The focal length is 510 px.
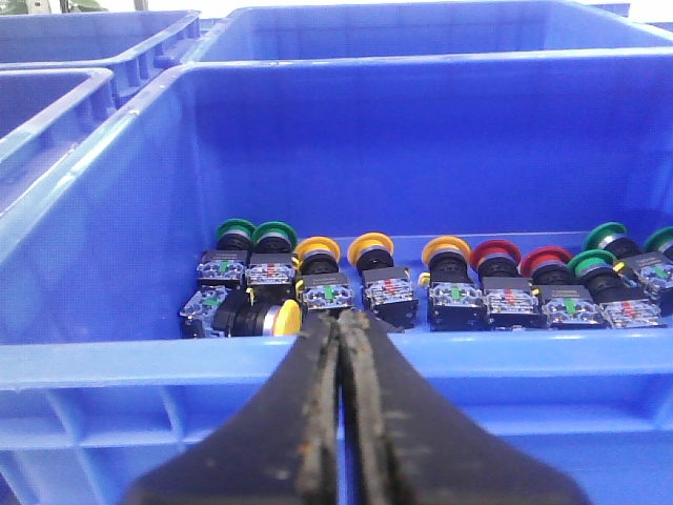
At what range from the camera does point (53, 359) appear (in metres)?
0.136

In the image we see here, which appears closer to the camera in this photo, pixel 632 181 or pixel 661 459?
pixel 661 459

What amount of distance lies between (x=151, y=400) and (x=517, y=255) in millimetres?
328

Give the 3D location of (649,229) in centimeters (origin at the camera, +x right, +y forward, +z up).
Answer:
(27.7, 46.3, -0.1)

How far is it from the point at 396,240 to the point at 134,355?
356 mm

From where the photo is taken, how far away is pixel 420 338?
0.140 meters

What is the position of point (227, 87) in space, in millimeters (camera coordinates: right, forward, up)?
(-86, 406, 111)

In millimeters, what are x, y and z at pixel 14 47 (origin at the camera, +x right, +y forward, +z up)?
(-428, 687, 240)

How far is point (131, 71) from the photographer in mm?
447

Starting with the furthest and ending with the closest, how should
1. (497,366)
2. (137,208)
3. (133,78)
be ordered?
(133,78) > (137,208) > (497,366)

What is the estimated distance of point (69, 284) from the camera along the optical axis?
0.731 ft

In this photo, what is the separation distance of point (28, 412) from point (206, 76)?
304 millimetres

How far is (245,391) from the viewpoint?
0.483 feet

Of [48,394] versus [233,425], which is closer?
[233,425]

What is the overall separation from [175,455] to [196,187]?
0.277 m

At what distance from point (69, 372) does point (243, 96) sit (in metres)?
0.311

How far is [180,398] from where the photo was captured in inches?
5.75

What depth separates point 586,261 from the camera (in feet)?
1.288

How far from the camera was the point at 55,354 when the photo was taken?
0.453 ft

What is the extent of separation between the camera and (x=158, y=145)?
13.24 inches

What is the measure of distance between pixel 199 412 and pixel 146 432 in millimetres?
16

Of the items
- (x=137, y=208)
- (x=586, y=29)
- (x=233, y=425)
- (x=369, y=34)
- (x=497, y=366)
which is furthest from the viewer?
(x=369, y=34)

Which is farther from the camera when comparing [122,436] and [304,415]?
[122,436]
